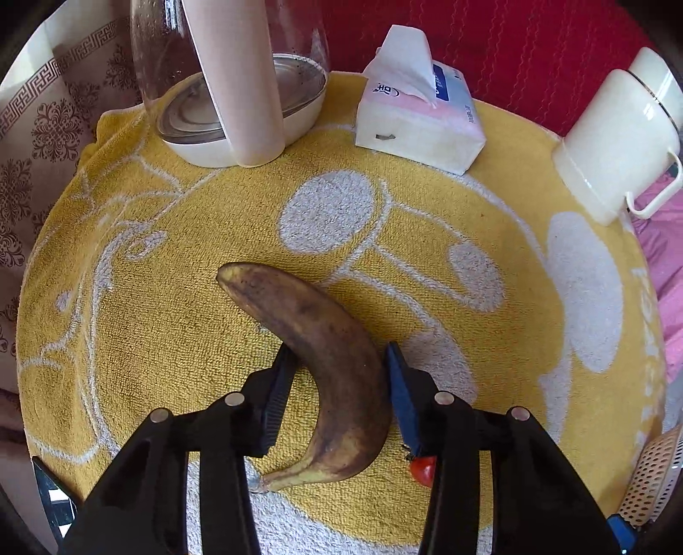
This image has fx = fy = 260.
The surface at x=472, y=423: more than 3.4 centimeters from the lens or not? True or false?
true
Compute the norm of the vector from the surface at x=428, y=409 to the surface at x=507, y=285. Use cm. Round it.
about 12 centimeters
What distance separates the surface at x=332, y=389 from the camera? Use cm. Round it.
about 10 centimeters
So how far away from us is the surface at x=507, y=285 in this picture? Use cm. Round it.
about 14 centimeters
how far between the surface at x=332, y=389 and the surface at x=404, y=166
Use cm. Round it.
about 16 centimeters
